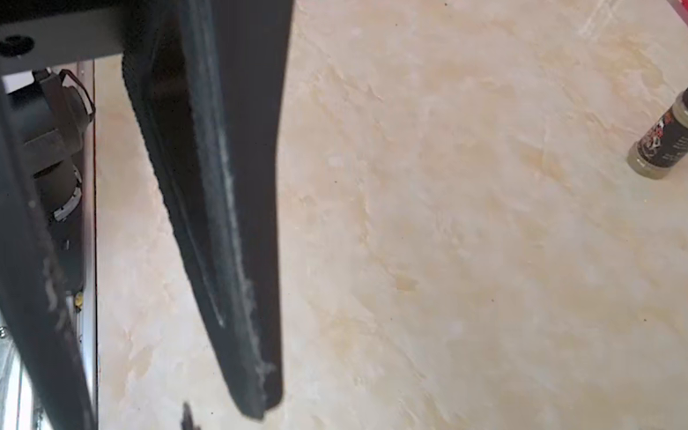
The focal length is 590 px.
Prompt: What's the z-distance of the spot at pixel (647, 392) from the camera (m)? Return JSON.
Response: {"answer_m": 0.543}

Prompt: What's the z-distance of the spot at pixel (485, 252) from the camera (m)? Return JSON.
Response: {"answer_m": 0.585}

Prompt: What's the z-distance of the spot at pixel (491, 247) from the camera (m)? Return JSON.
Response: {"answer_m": 0.590}

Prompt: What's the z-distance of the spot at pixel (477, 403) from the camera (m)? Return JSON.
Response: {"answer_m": 0.507}

